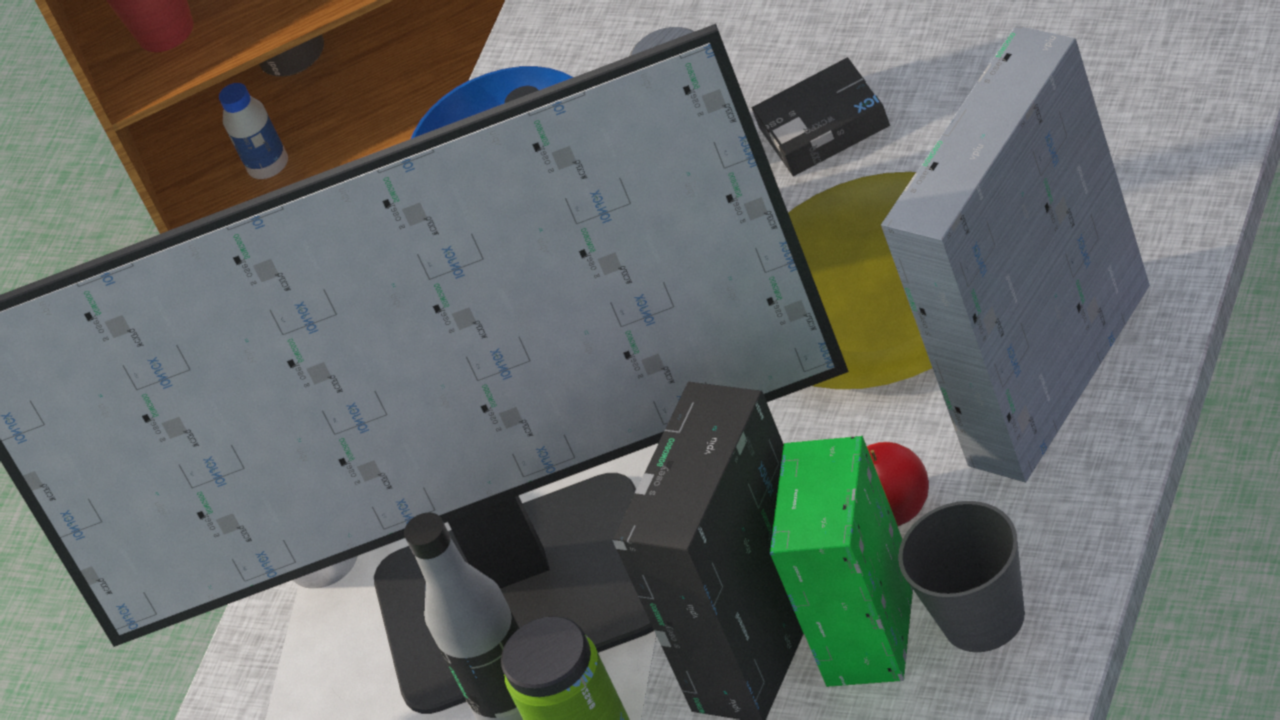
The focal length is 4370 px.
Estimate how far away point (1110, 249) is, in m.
3.355
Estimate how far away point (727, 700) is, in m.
3.241
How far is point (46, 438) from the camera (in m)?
3.167
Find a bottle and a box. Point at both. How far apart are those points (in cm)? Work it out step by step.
Bottle: at (464, 618), depth: about 319.4 cm
Box: at (842, 561), depth: about 313.6 cm
Difference in the image plane: about 27.7 cm
Depth difference = 319.4 - 313.6 = 5.8 cm
Distance = sqrt(difference in the image plane^2 + depth difference^2) = sqrt(27.7^2 + 5.8^2) = 28.3 cm
